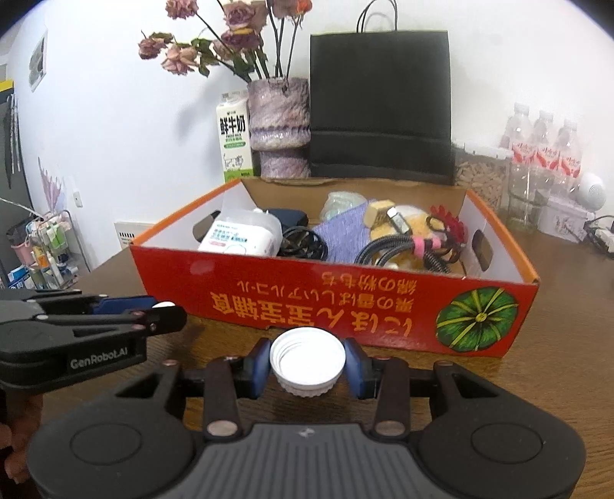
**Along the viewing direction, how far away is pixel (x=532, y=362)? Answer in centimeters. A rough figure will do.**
About 17 centimeters.

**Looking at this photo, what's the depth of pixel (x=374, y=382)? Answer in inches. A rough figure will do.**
4 inches.

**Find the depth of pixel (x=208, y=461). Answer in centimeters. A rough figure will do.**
It's about 4 centimeters away.

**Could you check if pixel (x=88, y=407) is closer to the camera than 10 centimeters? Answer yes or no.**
yes

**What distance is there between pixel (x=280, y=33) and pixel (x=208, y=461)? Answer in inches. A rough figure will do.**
roughly 22 inches

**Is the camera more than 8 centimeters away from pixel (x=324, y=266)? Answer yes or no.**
yes

